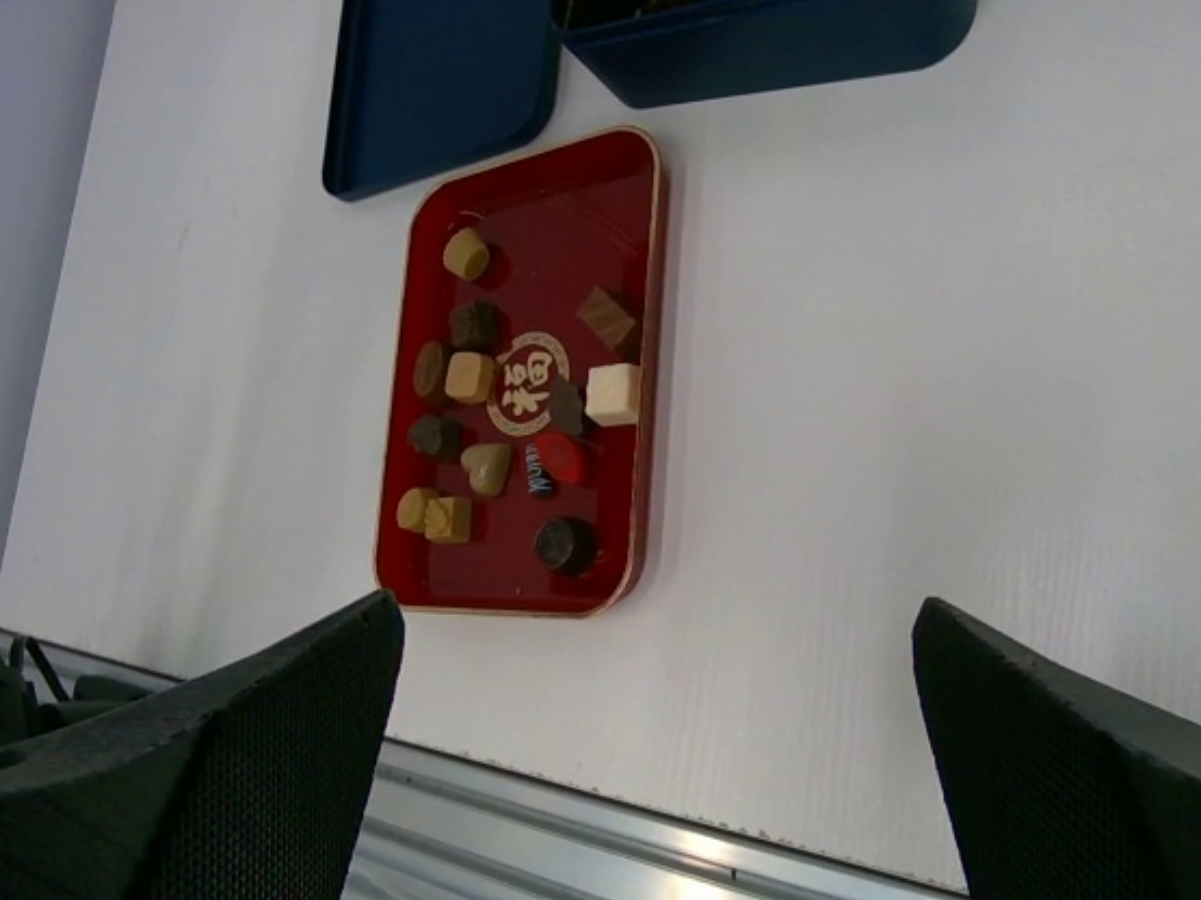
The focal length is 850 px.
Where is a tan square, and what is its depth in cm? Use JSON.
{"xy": [472, 373], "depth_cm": 44.6}
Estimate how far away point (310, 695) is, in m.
0.112
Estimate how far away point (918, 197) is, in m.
0.347
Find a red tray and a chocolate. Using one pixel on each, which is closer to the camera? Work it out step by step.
Red tray: at (568, 217), depth ~ 44.4 cm
Chocolate: at (568, 546), depth ~ 39.3 cm
Comparison: 39.3 < 44.4
Answer: chocolate
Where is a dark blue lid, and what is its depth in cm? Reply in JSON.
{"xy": [442, 81], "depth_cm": 51.6}
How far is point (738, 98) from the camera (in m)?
0.401
